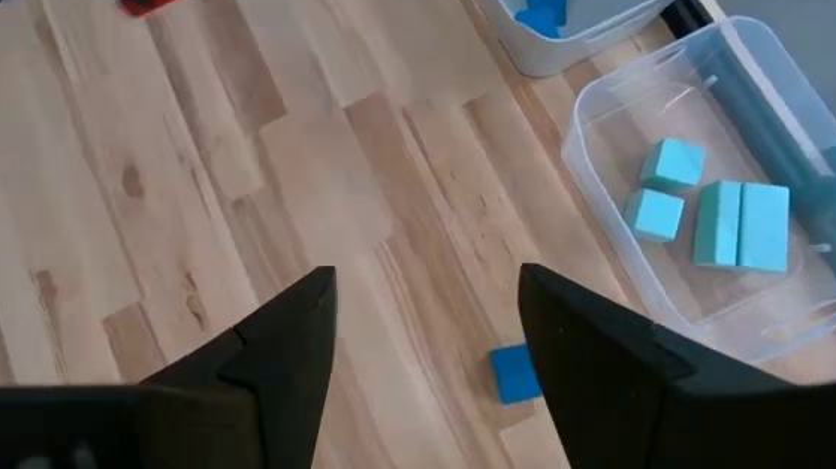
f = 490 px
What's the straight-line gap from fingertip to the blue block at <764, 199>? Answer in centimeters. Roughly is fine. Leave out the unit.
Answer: 35
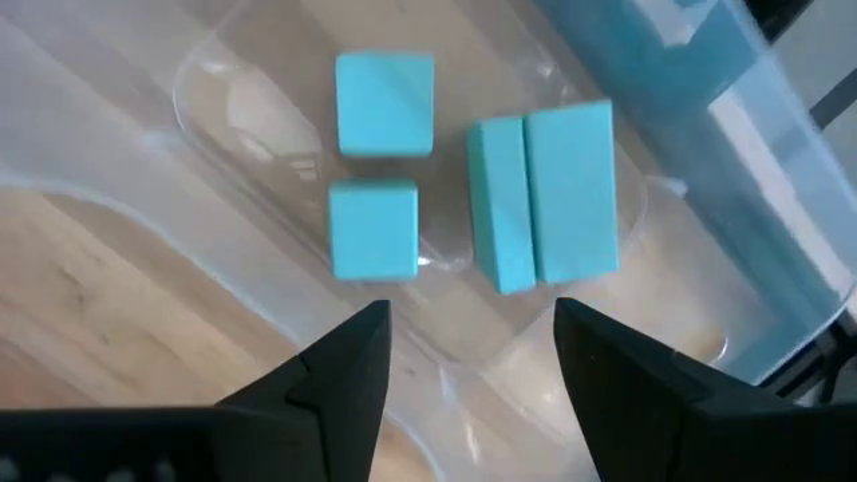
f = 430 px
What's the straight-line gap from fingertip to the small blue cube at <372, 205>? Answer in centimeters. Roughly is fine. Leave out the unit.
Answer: 6
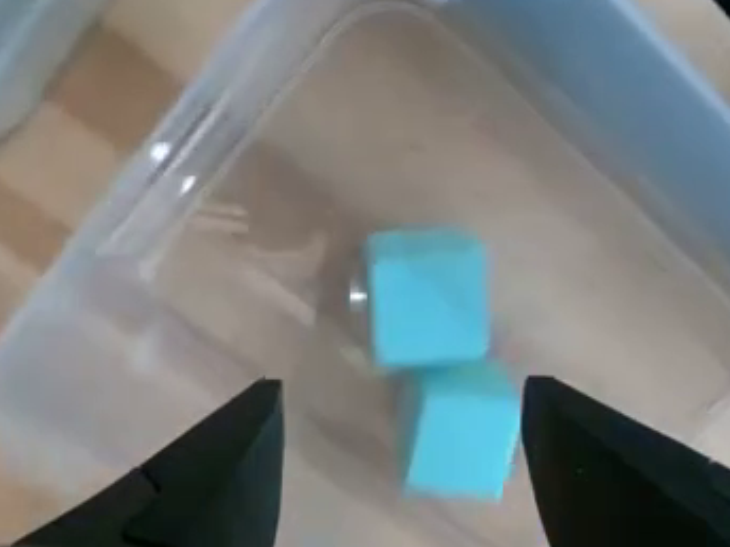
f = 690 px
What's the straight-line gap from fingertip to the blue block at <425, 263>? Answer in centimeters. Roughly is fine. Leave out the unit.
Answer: 7
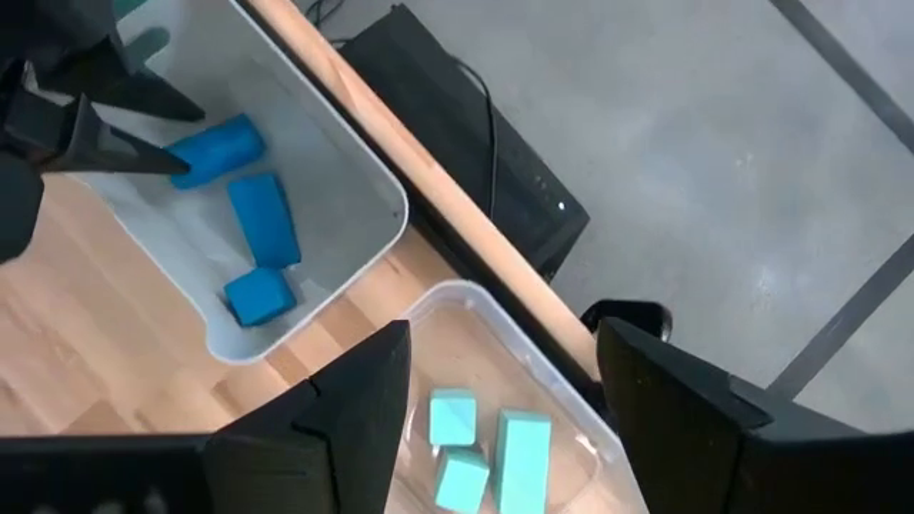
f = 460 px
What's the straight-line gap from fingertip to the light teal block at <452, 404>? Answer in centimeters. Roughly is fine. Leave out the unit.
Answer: 21
